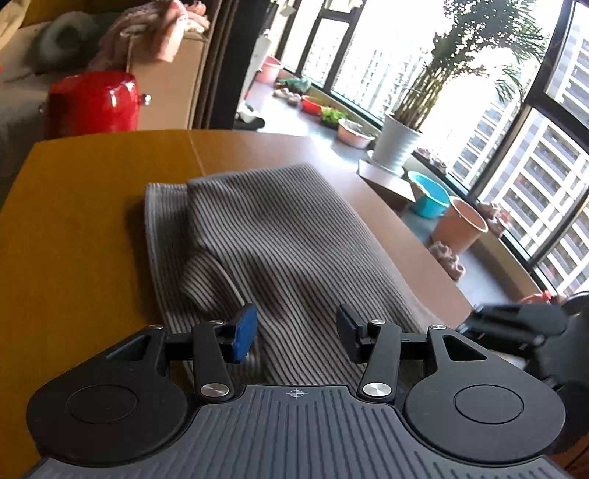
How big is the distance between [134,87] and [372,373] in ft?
2.341

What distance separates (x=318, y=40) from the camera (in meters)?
2.726

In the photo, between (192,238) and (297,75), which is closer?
(192,238)

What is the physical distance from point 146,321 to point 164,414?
0.150 meters

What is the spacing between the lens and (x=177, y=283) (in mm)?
187

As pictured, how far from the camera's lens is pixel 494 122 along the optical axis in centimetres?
143.2

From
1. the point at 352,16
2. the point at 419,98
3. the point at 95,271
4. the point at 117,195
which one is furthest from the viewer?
the point at 352,16

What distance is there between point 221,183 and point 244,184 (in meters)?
0.020

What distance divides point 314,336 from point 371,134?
93.78 inches

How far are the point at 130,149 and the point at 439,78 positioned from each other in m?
1.938

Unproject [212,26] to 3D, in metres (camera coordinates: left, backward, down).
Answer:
(0.301, -0.737, -0.782)

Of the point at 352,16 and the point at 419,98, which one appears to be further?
the point at 352,16

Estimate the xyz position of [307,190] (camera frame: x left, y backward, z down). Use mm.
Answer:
(-12, -254, -48)

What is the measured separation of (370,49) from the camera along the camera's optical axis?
219.9 cm

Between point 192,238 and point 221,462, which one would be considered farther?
point 192,238

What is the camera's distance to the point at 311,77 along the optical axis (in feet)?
9.753

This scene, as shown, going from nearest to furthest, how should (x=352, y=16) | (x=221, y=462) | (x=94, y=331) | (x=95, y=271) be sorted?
(x=221, y=462), (x=94, y=331), (x=95, y=271), (x=352, y=16)

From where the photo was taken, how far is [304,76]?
3.027 m

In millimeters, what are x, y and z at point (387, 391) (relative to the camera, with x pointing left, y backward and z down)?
(-23, -60, 38)

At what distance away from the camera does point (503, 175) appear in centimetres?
149.6

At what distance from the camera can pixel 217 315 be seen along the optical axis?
0.562ft

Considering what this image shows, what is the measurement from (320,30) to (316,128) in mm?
1672

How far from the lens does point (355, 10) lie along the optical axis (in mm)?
2097
